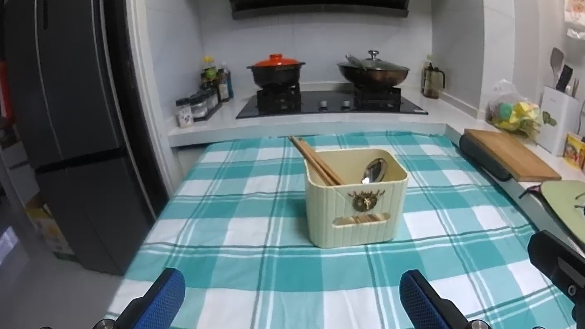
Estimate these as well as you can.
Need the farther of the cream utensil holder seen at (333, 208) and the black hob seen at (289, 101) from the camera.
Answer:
the black hob
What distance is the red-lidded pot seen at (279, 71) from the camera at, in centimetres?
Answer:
around 94.1 centimetres
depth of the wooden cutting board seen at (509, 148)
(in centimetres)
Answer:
around 55.1 centimetres
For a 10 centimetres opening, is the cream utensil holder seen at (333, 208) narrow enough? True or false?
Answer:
false
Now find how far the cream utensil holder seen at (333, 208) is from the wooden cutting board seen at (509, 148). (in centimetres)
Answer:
around 63.5 centimetres
